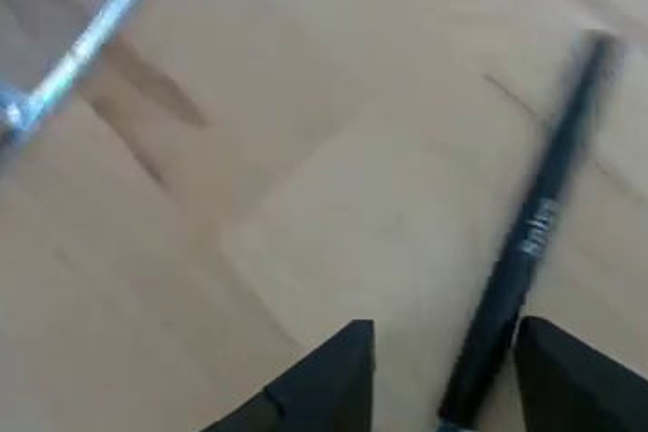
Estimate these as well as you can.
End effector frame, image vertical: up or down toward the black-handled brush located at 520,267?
Up.
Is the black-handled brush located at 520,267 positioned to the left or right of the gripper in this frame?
Right.
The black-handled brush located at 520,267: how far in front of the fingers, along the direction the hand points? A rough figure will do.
Approx. 0.01 metres.
